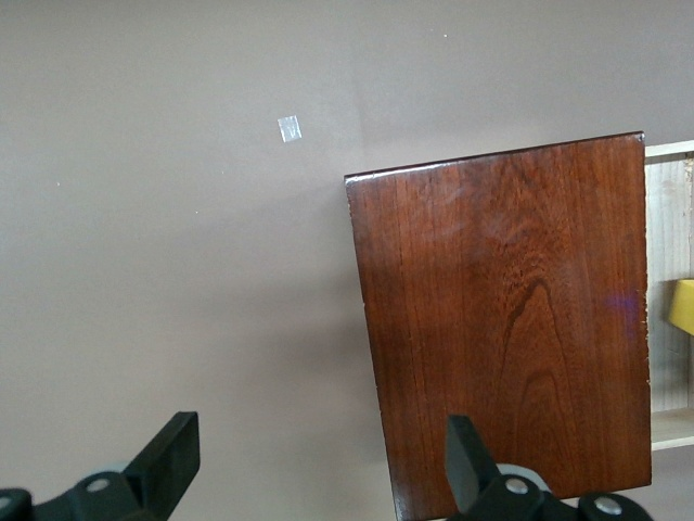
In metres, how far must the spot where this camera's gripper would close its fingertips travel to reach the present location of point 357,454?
0.516

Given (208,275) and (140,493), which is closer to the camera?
(140,493)

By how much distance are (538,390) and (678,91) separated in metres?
0.452

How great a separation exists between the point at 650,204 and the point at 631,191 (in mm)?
129

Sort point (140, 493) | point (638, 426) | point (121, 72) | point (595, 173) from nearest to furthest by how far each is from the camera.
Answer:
point (140, 493)
point (595, 173)
point (638, 426)
point (121, 72)

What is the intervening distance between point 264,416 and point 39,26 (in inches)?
22.95

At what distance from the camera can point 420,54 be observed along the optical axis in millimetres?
528

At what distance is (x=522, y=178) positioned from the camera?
13.93 inches

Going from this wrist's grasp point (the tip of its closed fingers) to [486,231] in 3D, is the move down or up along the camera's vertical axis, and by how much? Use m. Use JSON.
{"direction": "up", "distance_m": 0.091}

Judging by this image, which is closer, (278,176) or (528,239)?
(528,239)

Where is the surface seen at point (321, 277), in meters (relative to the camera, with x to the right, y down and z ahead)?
(-0.040, 0.017, 0.579)

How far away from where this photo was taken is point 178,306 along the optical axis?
22.95 inches

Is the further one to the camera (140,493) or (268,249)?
(268,249)

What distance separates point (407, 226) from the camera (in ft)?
1.179

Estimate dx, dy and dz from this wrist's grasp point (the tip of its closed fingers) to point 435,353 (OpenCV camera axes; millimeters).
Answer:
(87, 18, 216)

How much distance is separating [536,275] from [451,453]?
271mm

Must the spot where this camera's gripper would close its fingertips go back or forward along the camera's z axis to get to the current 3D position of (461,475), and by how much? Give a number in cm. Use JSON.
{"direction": "back", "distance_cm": 3.7}

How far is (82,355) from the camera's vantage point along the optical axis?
23.36 inches

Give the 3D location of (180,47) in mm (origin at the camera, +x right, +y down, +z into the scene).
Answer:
(-212, -272, 521)

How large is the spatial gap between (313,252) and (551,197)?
312 mm

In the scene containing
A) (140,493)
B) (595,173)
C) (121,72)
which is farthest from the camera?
(121,72)

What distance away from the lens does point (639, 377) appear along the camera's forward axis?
1.278ft

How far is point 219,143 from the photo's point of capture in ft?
1.784

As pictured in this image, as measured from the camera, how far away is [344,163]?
55.2 cm

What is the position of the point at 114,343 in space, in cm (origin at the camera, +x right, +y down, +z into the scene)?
(-33.4, 11.1, 59.1)

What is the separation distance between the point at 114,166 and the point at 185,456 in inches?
20.34

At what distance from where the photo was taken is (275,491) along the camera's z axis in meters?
0.639
